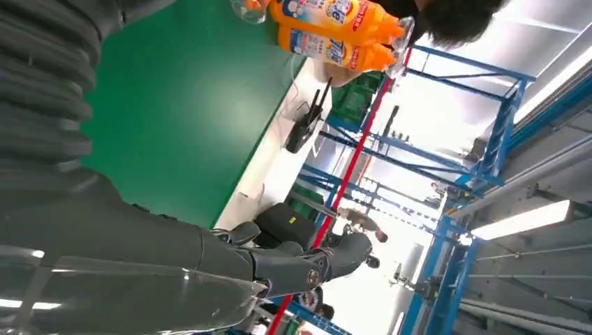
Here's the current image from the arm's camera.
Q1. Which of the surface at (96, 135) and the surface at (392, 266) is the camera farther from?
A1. The surface at (392, 266).

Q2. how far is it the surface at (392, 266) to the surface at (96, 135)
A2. Approximately 351 centimeters.

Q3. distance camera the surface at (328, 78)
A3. Approximately 105 centimeters.

